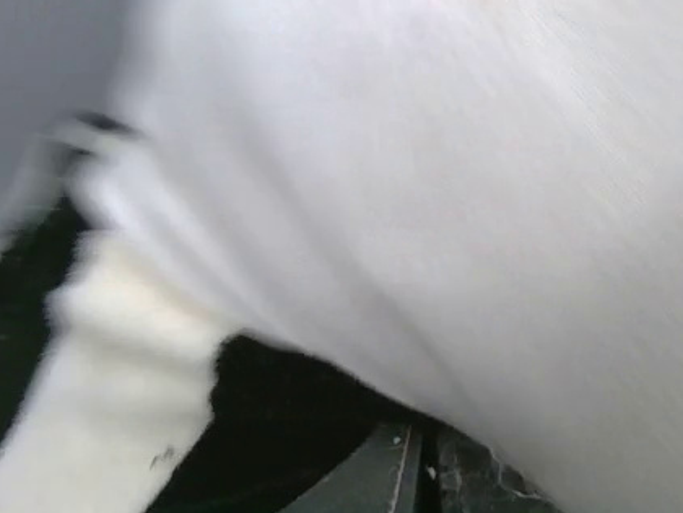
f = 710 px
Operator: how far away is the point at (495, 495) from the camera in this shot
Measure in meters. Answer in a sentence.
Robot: Measured from the camera, the point at (495, 495) is 0.082 m away.
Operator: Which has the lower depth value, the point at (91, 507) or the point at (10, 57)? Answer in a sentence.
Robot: Between the point at (91, 507) and the point at (10, 57), the lens is nearest to the point at (91, 507).
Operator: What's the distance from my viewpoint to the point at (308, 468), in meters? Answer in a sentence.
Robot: The z-distance from the camera to the point at (308, 468) is 0.168 m.
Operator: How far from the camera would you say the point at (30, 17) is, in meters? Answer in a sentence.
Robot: The estimated depth of the point at (30, 17) from the camera is 0.485 m.
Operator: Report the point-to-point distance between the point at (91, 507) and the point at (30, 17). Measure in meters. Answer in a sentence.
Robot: In the real scene, the point at (91, 507) and the point at (30, 17) are separated by 0.404 m, point to point.
